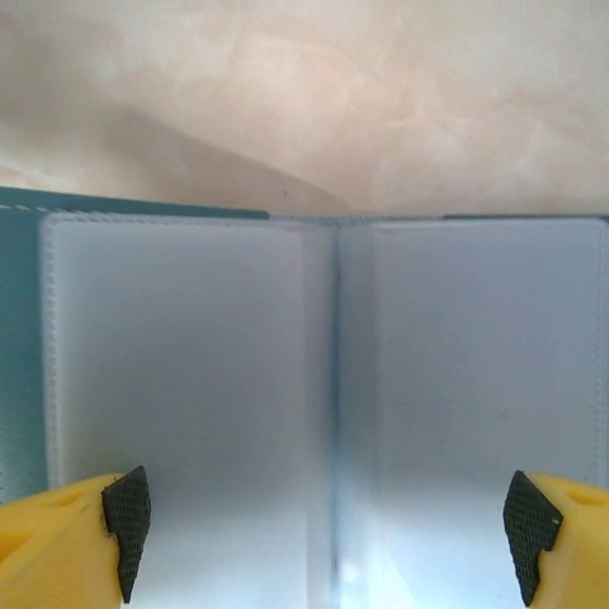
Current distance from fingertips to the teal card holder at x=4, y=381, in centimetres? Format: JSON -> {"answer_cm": 6.7}
